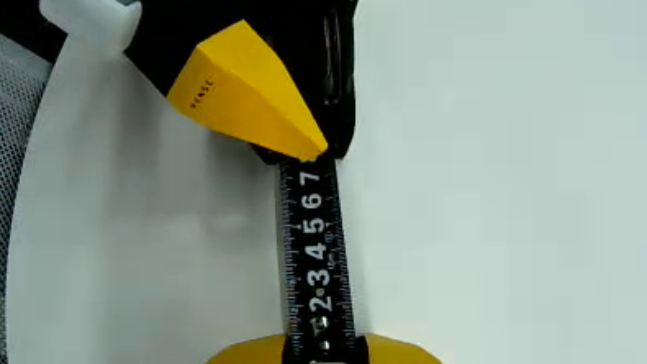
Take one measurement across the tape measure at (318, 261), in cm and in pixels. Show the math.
Actual span ≈ 2.2 cm
Edges: (281, 264), (347, 259)
Span in the image = √((347 − 281)² + (264 − 259)²) = 66 px
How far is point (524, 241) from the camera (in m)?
0.13
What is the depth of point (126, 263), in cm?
13.9
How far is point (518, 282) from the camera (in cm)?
12.6
